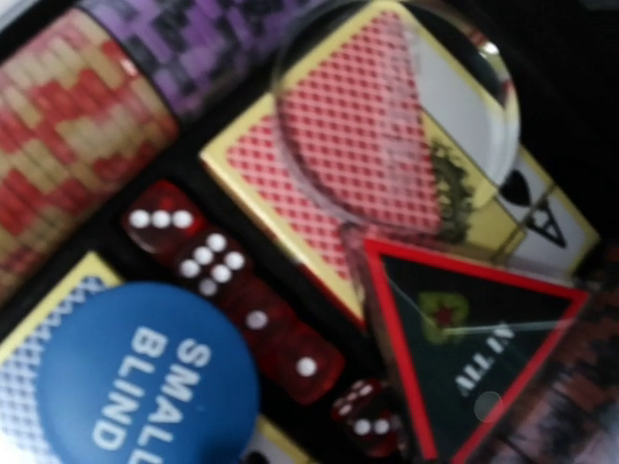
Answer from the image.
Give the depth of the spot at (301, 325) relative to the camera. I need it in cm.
It's roughly 11.5 centimetres from the lens.
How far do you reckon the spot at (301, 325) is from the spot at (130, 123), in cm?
approx 5.9 centimetres
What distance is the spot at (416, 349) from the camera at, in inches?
Roughly 4.1 inches from the viewpoint.
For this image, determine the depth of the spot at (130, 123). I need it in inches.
The depth is 3.8 inches.
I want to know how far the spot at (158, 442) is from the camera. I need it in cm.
It's about 9.7 centimetres away.
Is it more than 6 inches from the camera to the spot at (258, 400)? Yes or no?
No.
